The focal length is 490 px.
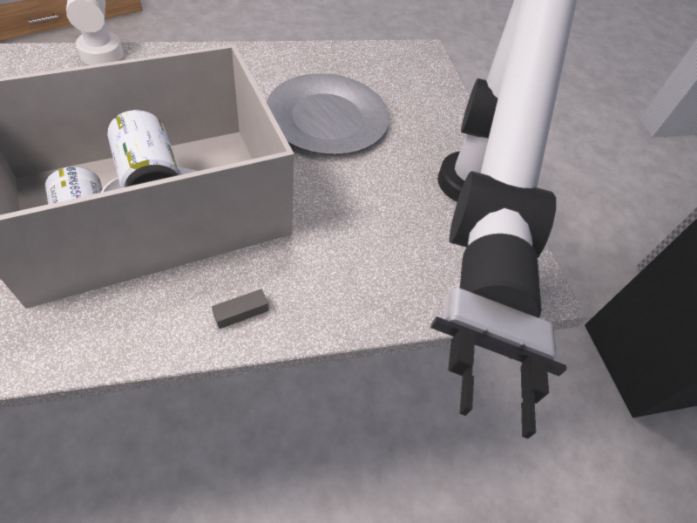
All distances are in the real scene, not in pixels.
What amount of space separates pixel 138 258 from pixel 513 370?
1.13 meters

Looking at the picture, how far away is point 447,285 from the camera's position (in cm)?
75.9

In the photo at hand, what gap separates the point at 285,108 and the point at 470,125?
1.233ft

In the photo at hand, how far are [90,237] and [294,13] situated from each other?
2.18m

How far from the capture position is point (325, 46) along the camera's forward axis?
1098mm

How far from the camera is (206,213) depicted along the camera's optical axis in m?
0.66

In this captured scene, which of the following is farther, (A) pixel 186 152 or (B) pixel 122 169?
(A) pixel 186 152

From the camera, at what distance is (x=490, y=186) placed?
20.36 inches

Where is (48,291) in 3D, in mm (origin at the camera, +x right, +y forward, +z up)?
(-399, 654, -40)

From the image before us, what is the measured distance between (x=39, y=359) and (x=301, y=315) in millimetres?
336

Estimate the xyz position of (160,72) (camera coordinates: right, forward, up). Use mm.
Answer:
(-286, 751, 288)

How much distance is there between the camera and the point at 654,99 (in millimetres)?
2125

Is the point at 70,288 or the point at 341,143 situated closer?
the point at 70,288

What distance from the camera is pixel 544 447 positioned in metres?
1.31

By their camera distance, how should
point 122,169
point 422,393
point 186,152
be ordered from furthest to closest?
point 422,393
point 186,152
point 122,169

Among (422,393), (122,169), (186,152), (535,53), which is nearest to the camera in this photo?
(535,53)

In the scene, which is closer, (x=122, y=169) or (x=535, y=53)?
(x=535, y=53)

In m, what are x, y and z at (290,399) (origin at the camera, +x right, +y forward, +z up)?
(-0.155, 1.315, -0.369)

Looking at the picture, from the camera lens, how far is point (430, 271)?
771 millimetres

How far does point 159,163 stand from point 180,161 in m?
0.20

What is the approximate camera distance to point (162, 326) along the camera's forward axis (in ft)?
2.19

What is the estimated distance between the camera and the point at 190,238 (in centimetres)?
69.0

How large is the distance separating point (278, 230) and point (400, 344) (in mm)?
254
